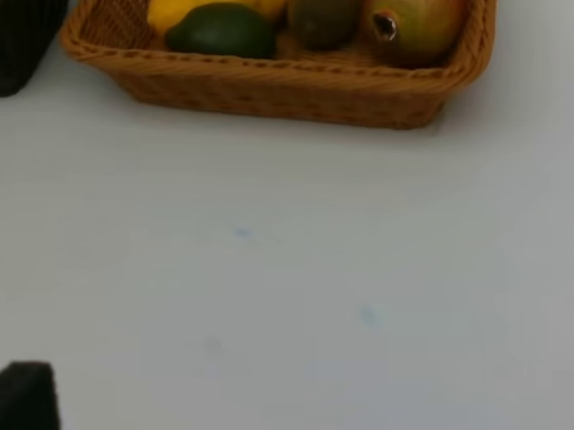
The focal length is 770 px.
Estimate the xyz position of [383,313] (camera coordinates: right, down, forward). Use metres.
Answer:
(0.056, 0.057, 0.451)

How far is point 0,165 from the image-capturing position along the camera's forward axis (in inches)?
22.43

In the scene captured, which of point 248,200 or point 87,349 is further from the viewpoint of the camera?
point 248,200

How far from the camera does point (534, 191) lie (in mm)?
503

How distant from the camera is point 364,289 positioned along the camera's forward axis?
46.3cm

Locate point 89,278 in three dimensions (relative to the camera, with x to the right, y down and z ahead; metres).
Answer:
(-0.123, 0.040, 0.490)

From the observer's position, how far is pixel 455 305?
0.449 m

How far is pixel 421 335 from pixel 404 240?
71 millimetres

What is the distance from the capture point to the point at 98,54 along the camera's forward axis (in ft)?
1.746

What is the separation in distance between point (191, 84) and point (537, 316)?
0.281 meters

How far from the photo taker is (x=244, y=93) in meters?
0.550

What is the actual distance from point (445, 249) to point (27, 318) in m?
0.256

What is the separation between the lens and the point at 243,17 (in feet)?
1.882

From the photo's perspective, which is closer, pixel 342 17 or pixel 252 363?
pixel 252 363

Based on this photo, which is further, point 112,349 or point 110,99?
point 110,99

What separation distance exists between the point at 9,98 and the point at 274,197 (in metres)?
0.247

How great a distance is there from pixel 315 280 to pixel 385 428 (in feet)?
0.339

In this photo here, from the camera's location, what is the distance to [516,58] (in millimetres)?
596

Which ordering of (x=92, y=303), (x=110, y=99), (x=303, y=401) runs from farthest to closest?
1. (x=110, y=99)
2. (x=92, y=303)
3. (x=303, y=401)

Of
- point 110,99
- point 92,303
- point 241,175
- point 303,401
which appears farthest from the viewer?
point 110,99

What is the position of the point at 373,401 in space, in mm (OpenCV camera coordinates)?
(46, 98, 413)

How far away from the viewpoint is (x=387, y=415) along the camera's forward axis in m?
0.408

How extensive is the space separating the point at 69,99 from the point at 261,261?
0.234m
